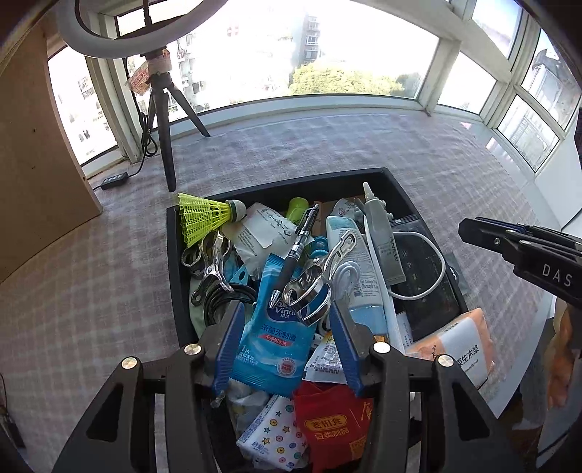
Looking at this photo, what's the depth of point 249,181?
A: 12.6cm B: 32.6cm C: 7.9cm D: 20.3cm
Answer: B
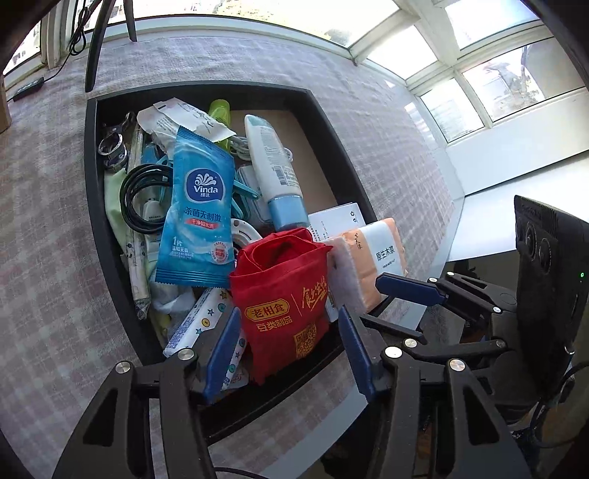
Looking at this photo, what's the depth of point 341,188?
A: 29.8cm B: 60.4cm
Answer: A
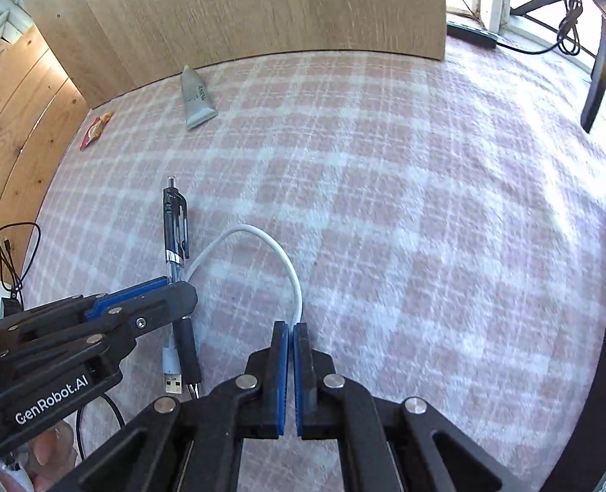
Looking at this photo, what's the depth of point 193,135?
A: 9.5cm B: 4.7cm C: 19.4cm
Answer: C
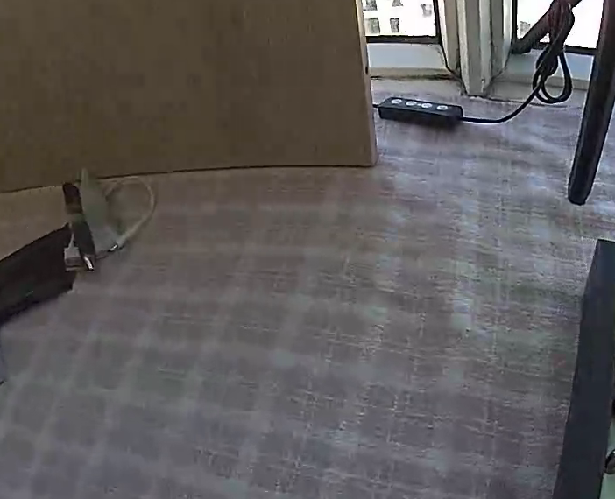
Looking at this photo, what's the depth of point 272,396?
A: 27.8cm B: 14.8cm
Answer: A
